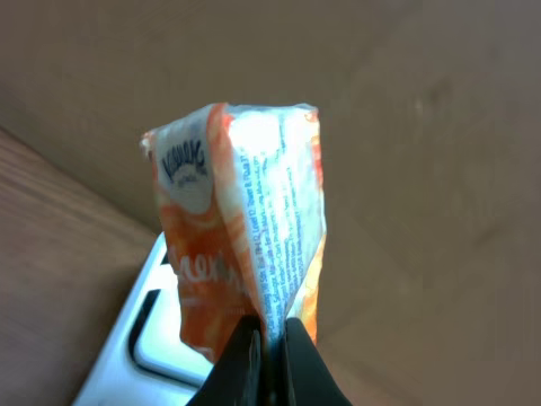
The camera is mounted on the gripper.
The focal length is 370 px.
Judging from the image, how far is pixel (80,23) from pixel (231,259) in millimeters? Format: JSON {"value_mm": 228}
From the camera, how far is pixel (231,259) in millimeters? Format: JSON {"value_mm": 91}
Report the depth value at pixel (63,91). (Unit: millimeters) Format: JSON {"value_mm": 273}
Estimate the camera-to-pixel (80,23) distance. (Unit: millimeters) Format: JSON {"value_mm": 238}
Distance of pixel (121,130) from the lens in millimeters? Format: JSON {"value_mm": 278}
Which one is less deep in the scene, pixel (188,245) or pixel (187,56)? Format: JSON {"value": "pixel (188,245)"}
